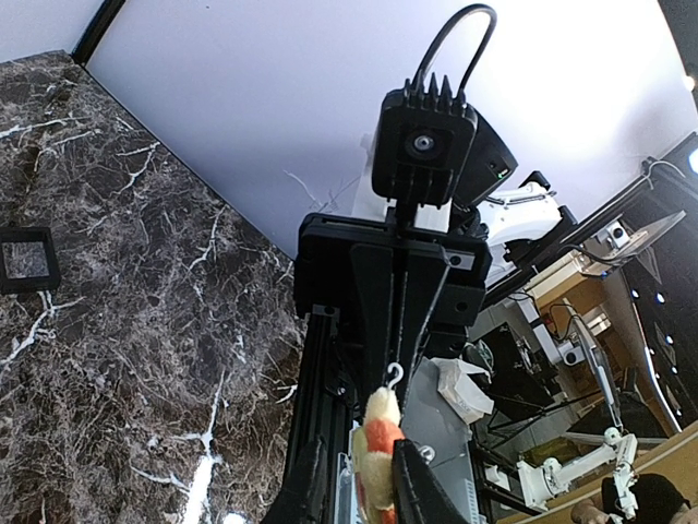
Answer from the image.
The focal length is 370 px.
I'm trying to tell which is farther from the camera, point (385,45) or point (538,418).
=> point (538,418)
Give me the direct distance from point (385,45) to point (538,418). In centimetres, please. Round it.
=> 342
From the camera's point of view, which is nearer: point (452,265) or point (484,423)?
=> point (452,265)
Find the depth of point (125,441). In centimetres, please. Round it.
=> 29
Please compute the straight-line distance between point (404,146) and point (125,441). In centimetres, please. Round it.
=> 35
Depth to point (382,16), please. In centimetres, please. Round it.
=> 54
